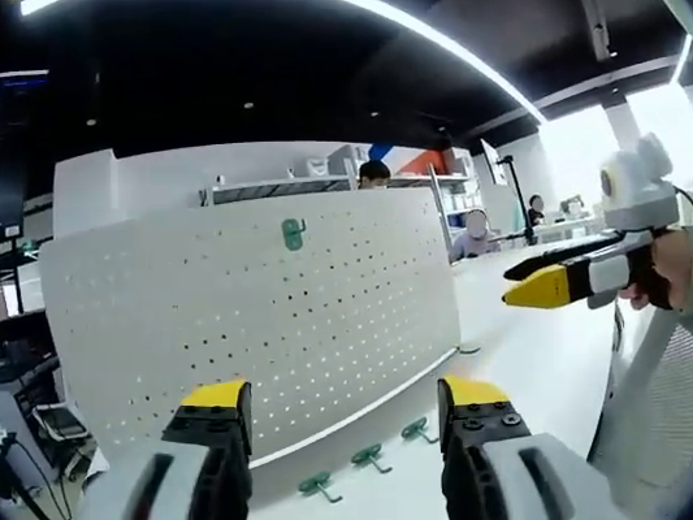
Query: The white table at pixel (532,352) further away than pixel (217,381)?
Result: Yes
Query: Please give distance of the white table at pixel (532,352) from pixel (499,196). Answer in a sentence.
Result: It comes to 5.11 meters.
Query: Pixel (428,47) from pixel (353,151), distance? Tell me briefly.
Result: About 1.54 meters apart.
